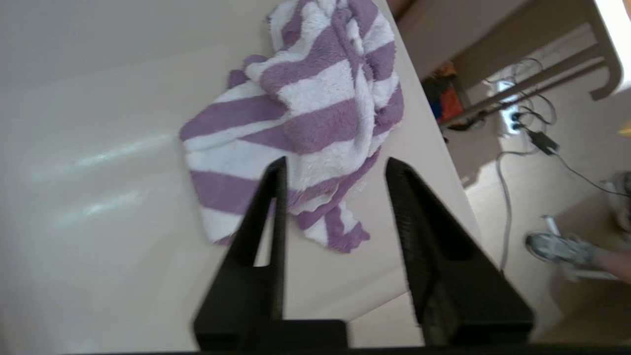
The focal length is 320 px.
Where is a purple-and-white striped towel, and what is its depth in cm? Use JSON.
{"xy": [307, 109], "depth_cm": 20.4}
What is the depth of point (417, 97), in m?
0.31
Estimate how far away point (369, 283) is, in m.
0.27
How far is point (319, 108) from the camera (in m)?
0.21
